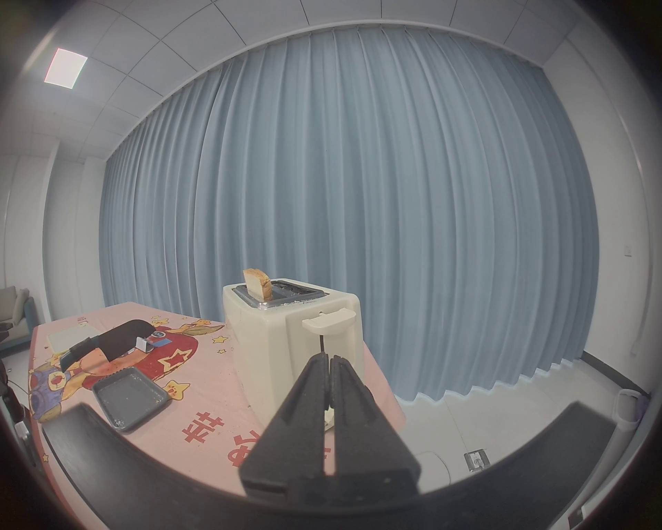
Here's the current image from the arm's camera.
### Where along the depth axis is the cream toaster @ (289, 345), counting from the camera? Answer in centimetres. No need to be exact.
around 14 centimetres

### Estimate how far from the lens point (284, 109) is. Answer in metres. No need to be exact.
around 0.91 metres

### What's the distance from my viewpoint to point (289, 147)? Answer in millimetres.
around 946 millimetres

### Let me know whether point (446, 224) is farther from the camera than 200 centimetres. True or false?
false

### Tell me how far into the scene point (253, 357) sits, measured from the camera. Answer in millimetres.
around 155 millimetres

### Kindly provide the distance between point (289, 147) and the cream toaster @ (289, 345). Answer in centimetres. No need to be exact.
around 113 centimetres

